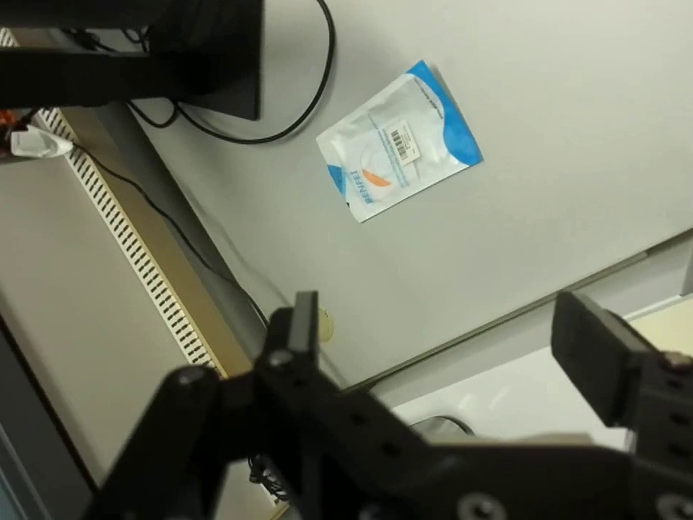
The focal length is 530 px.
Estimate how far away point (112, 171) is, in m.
0.89
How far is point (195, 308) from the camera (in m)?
0.84
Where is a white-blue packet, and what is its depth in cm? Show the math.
Pixel: (398, 145)
Opposite edges: (369, 100), (421, 189)
Span in the image = √((421 - 369)² + (189 - 100)²) = 103 px
True span ≈ 13.5 cm
Distance = focal length · true span / span in the image = 530 · 13.5 / 103 = 69.5 cm
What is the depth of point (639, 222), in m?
0.54
